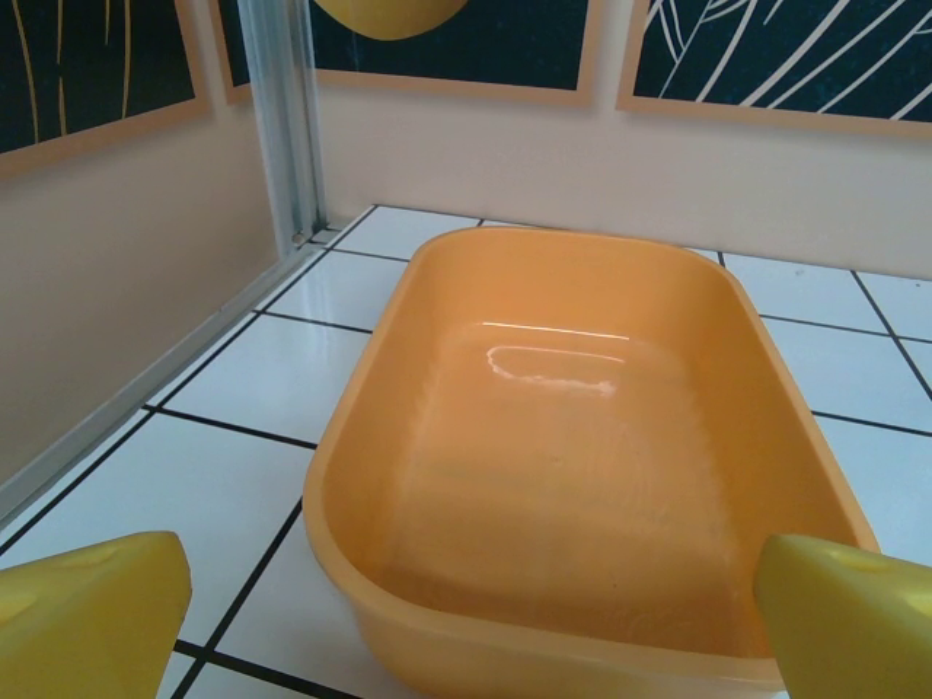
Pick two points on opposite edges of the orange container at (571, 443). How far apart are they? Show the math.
Real size ≈ 16.4 cm
Edge pixels: (314, 460), (836, 466)
Size in pixels = √((836 − 314)² + (466 − 460)²) = 522 px
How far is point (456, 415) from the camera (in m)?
0.288
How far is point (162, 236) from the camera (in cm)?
38.3
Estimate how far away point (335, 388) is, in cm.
30.9
